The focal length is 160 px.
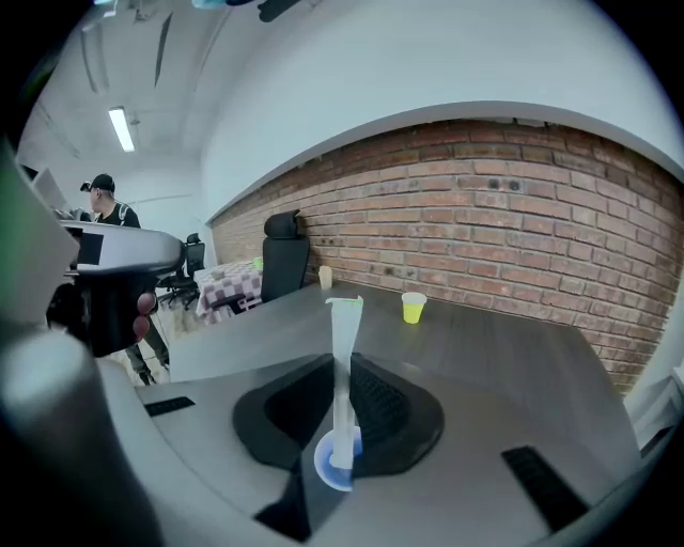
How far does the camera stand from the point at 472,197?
1.346 ft

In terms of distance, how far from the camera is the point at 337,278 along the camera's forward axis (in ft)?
2.876

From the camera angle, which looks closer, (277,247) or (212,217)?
(277,247)

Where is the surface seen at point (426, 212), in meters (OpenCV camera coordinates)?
(0.305, -0.226, 0.519)

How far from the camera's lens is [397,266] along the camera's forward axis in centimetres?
64.7

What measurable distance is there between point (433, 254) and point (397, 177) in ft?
1.064

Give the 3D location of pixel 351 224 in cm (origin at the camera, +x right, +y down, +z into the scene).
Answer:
(4.3, -23.5, 73.8)

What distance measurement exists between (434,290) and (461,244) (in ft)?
0.645

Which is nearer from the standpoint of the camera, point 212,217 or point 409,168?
point 409,168

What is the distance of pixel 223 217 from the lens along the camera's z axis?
2043mm

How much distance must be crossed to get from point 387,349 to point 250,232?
1.643m

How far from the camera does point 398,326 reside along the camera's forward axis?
446 mm

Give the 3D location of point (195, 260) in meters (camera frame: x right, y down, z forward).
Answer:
(-2.511, -0.252, 2.195)

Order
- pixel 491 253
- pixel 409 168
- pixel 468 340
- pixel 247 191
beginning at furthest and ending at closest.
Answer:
pixel 247 191, pixel 409 168, pixel 491 253, pixel 468 340

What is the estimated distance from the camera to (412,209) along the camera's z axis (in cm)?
55.0

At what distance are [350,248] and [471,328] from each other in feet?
1.946

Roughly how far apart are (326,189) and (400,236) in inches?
17.86

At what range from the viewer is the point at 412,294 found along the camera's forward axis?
472 millimetres

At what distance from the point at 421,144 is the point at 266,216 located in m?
1.170

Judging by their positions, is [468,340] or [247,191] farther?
[247,191]

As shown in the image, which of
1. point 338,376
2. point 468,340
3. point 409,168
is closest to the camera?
point 338,376

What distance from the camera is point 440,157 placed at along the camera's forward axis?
1.412ft

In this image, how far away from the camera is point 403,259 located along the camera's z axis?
0.621 m
